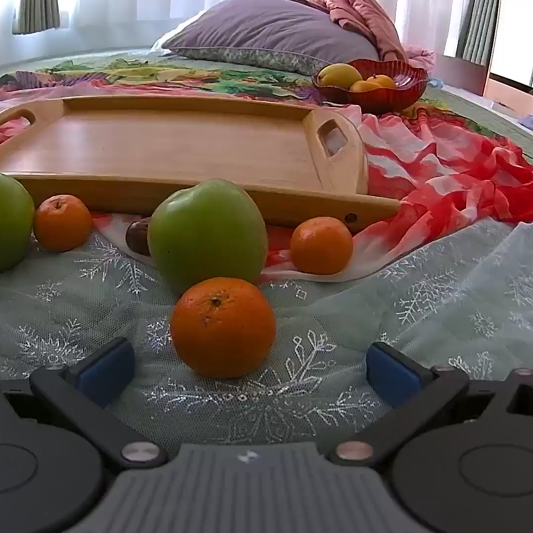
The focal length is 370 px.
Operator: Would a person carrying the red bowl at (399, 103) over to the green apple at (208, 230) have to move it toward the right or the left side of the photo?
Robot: left
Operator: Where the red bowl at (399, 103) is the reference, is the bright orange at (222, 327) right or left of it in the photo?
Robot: left
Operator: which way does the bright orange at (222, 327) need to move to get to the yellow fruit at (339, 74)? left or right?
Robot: right
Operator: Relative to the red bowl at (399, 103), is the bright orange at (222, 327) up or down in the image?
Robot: down
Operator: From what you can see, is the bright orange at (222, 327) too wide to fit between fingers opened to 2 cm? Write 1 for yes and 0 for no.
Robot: 1
